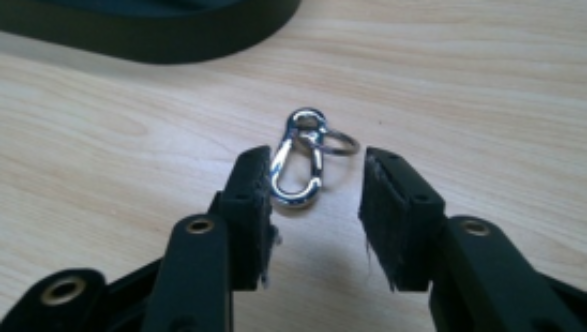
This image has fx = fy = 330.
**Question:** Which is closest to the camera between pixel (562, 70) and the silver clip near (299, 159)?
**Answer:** the silver clip near (299, 159)

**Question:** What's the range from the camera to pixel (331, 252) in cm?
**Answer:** ~12.4 cm

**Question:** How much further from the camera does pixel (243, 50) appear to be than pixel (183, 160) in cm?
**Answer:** ~3.8 cm

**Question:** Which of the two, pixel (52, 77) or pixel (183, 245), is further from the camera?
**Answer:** pixel (52, 77)

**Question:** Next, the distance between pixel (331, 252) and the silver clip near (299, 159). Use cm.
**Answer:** ~4.4 cm

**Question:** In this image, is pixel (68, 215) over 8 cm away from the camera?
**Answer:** yes

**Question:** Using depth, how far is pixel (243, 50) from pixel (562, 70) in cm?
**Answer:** ~17.4 cm

